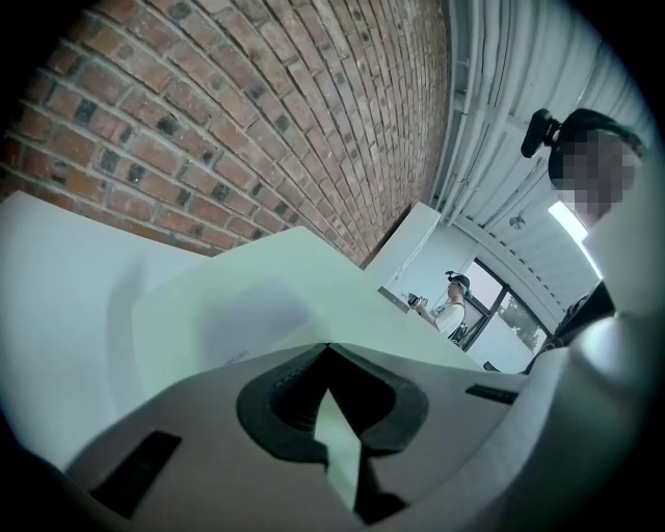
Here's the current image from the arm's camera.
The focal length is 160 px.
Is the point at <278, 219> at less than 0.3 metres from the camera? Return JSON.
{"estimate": false}
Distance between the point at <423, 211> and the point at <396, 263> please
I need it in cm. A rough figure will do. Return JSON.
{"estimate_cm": 59}
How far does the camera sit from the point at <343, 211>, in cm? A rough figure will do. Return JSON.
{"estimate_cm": 75}
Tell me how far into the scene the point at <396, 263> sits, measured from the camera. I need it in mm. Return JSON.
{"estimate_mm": 1338}
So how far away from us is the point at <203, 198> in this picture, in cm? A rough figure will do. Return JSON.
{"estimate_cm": 30}
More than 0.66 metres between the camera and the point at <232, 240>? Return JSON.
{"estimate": false}
